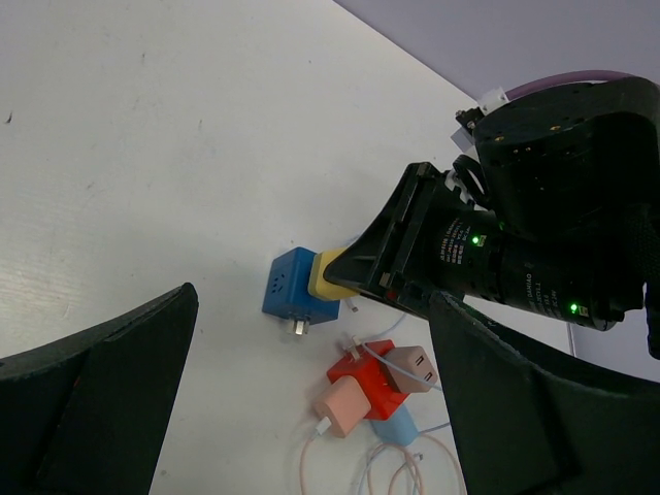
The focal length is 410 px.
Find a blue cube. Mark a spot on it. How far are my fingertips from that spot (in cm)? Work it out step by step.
Where the fingertips would meet: pixel (312, 298), depth ≈ 14.9 cm
Blue cube: pixel (287, 299), depth ≈ 37.8 cm
Forward = object depth - fingertip depth = 37.8 - 14.9 = 22.9 cm
Right of the fingertips ≈ -3.3 cm
Down from the fingertips ≈ 2.8 cm
Straight-line distance = sqrt(forward^2 + right^2 + down^2) = sqrt(22.9^2 + (-3.3)^2 + 2.8^2) = 23.3 cm
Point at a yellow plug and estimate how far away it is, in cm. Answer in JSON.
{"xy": [320, 288], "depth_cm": 35.0}
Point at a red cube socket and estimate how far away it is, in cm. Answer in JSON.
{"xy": [367, 370], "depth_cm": 40.1}
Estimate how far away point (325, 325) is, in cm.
45.8
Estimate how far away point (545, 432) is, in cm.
7.0
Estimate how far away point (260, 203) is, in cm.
45.3
